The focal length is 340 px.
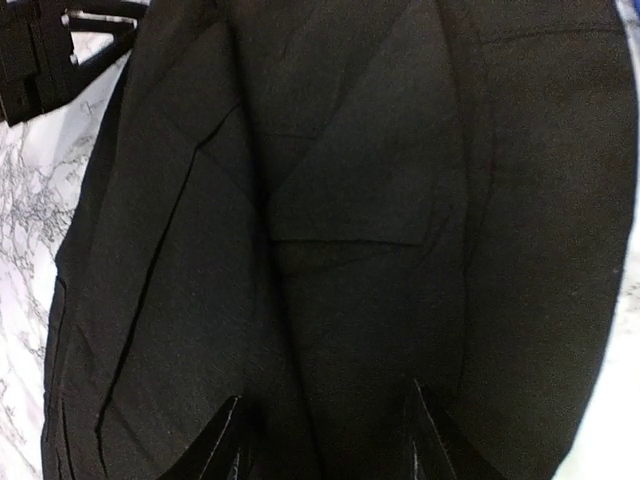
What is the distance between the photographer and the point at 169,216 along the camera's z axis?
137 mm

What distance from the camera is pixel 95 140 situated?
0.189m

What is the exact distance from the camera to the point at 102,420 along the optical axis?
140 mm

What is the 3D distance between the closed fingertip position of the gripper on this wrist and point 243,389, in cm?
3.3

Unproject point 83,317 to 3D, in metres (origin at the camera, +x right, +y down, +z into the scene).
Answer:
(-0.124, 0.043, 0.156)

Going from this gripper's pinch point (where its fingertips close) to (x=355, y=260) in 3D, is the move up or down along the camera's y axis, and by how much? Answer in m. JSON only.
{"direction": "up", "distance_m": 0.044}

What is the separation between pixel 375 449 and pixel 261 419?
0.135 feet

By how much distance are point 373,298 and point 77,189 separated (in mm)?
197

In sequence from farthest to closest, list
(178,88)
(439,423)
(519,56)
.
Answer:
1. (178,88)
2. (519,56)
3. (439,423)

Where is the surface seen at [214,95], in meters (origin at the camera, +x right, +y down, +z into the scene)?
(-0.043, -0.062, 0.138)

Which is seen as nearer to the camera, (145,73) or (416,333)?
(416,333)

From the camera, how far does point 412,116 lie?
0.108m

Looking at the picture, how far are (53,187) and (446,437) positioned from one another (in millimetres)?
272

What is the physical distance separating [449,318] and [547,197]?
0.166 feet

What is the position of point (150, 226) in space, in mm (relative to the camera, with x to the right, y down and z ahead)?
(-71, -5, 141)

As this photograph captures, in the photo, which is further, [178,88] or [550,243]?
[178,88]

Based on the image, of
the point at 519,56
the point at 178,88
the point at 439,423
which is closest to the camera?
the point at 439,423

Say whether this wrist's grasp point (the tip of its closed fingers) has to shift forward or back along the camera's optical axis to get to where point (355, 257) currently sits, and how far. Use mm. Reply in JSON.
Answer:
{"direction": "forward", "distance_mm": 18}

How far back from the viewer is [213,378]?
120 mm

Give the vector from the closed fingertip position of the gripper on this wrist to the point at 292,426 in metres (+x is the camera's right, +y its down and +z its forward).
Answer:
(-0.008, 0.014, 0.014)

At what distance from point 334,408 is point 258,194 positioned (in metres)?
0.081

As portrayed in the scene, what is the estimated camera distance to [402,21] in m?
0.111

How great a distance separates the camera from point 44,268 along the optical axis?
0.193 meters

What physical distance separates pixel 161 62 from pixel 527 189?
17.3 cm

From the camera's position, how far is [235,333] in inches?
4.70

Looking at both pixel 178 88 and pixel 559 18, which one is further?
pixel 178 88

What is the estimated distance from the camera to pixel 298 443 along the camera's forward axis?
0.349 ft
